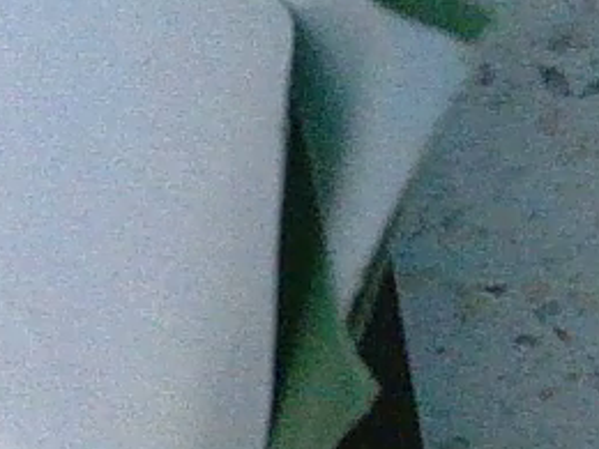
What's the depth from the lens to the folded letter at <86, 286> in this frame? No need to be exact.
~4 inches
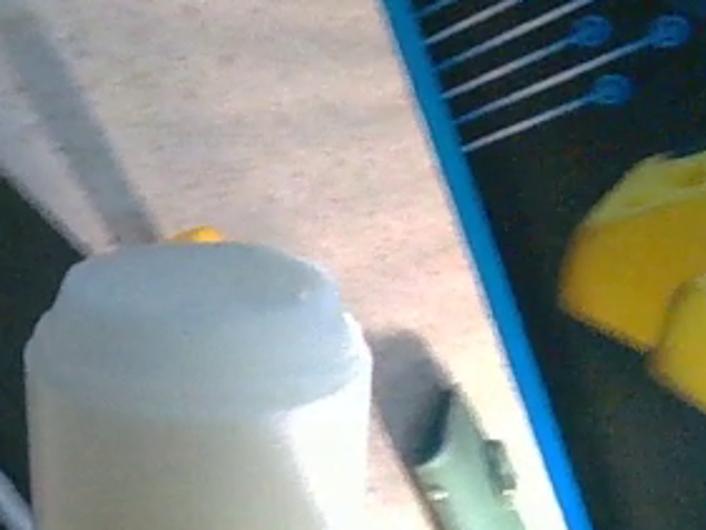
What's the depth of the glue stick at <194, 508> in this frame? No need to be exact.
~2 inches
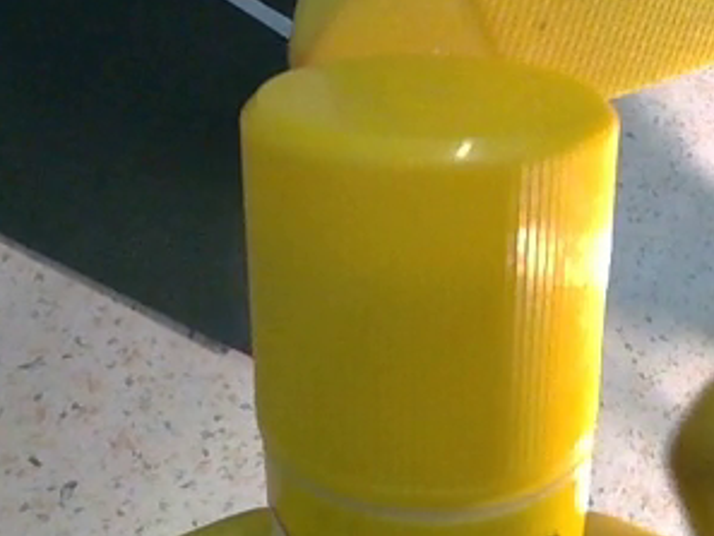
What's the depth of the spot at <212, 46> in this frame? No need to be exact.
~12 inches
